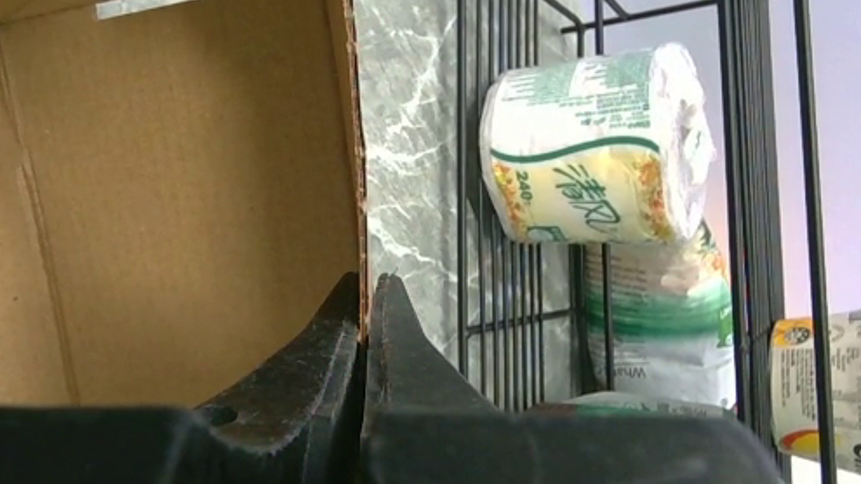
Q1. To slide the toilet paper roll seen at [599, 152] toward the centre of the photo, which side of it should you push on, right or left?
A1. Right

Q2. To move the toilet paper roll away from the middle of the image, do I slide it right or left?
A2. Right

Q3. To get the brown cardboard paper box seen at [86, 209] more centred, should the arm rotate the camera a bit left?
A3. Yes

